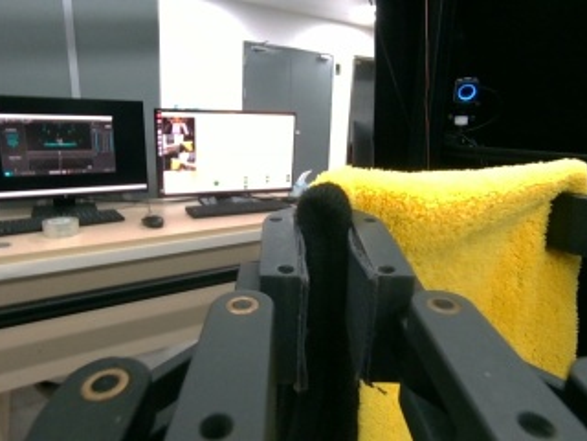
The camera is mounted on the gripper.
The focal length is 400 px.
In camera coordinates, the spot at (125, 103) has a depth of 5 ft.
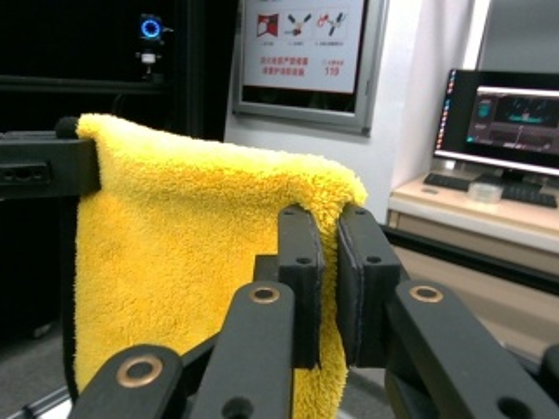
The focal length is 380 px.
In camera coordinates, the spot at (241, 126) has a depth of 5 ft.
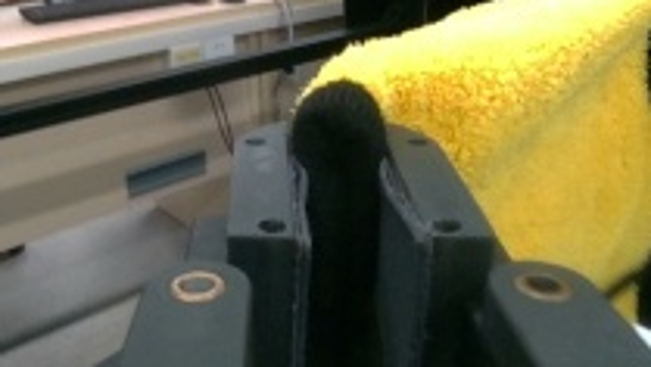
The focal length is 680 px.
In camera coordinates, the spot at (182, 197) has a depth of 7 ft.
